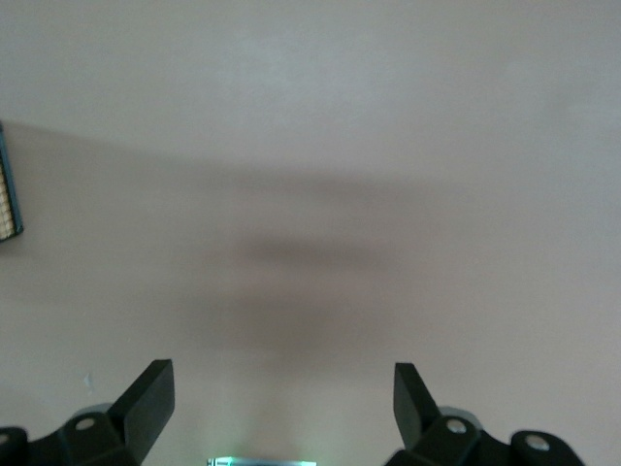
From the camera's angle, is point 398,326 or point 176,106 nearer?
point 176,106

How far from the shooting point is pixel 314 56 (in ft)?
1.566

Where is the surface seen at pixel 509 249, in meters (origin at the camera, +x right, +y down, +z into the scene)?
(0.298, 0.022, 0.565)

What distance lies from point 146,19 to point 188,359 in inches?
19.33

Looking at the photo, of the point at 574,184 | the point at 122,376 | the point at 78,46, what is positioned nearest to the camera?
the point at 78,46

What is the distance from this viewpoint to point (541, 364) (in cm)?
63.0

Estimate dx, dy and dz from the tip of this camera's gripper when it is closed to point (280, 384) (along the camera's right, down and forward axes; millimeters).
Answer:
(-43, 192, 463)

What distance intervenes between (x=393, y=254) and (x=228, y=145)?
28.5 centimetres

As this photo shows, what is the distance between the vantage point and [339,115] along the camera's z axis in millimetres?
499

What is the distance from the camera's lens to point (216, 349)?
603 mm

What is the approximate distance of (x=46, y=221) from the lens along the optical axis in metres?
0.532

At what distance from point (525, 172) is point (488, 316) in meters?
0.230

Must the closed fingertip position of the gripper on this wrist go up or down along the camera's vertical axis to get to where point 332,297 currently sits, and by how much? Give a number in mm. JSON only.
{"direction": "down", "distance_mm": 37}

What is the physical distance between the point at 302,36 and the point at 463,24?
8.07 inches

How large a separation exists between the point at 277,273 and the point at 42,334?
1.269 ft

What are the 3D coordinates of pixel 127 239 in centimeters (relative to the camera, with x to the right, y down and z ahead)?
(-27.0, 0.7, 54.3)

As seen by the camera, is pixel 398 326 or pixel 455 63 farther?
pixel 398 326

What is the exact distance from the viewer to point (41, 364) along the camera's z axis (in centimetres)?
60.1

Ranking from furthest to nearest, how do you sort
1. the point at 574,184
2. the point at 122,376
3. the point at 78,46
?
the point at 122,376 > the point at 574,184 > the point at 78,46

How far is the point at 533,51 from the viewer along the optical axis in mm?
484

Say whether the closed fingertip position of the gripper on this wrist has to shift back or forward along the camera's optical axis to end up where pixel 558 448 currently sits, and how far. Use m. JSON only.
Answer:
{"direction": "back", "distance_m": 0.070}

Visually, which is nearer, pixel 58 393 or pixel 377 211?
pixel 377 211

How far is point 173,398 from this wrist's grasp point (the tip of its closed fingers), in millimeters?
56

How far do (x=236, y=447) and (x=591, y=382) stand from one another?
632 mm

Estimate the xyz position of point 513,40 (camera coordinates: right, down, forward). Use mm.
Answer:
(259, -250, 479)

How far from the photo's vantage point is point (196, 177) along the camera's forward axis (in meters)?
0.519

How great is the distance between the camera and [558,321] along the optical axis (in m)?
0.606
